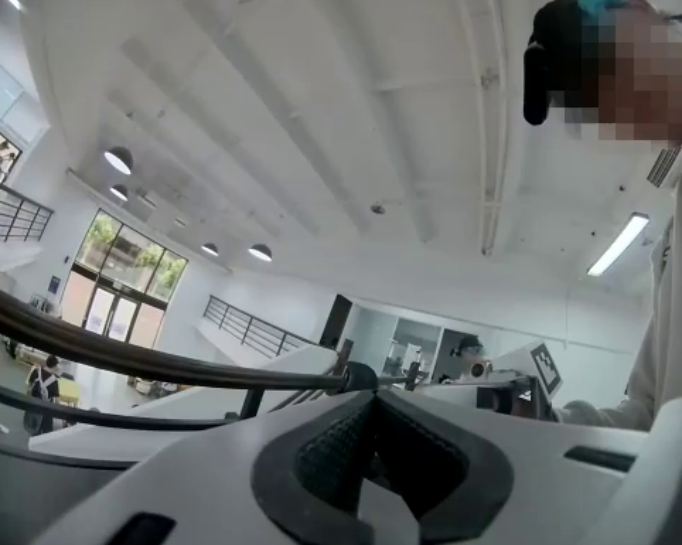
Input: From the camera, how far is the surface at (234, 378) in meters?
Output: 0.63 meters
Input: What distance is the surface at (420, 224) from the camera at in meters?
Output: 3.42 meters
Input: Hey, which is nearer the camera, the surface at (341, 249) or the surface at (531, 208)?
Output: The surface at (531, 208)
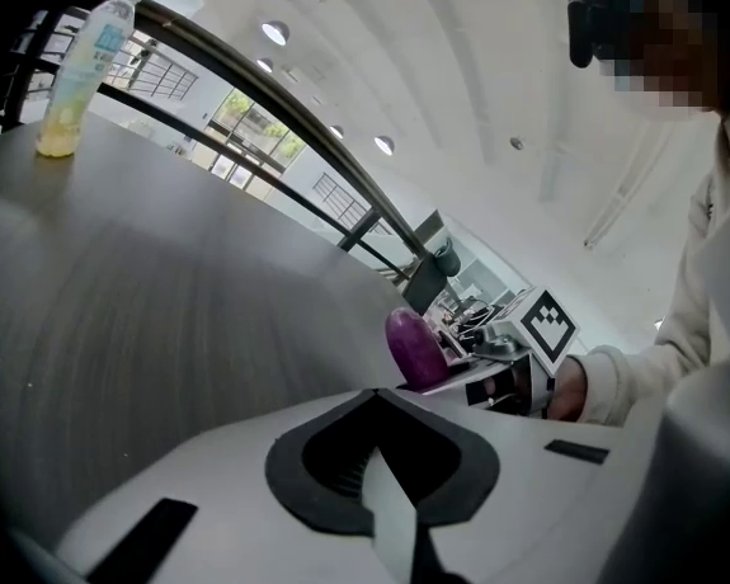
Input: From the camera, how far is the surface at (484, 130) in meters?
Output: 2.45 meters
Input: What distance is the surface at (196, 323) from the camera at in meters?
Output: 0.12 meters
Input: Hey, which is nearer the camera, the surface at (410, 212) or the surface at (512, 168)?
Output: The surface at (512, 168)
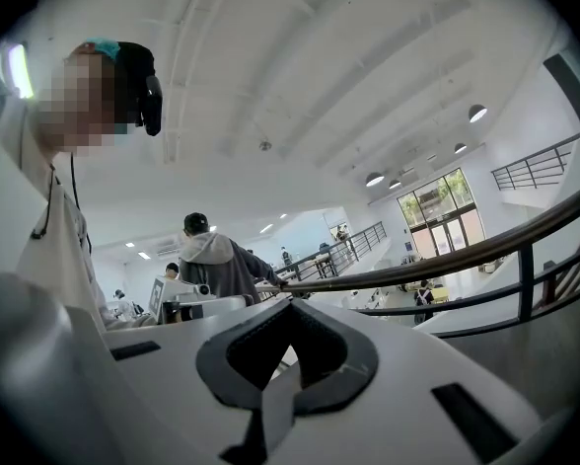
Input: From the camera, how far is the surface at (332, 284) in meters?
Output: 0.81 meters
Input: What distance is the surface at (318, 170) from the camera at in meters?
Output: 4.56 meters
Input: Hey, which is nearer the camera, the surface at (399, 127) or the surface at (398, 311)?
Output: The surface at (398, 311)
